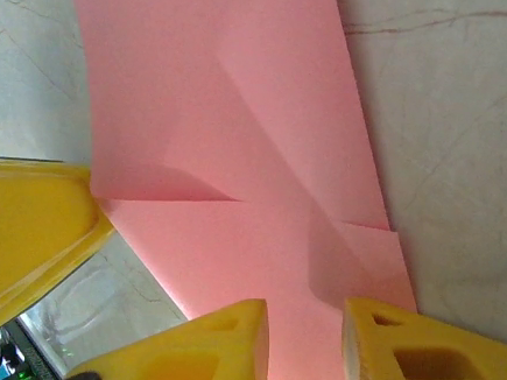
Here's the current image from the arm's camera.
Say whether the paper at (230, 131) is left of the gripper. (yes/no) yes
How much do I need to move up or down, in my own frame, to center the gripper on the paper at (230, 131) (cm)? 3 up
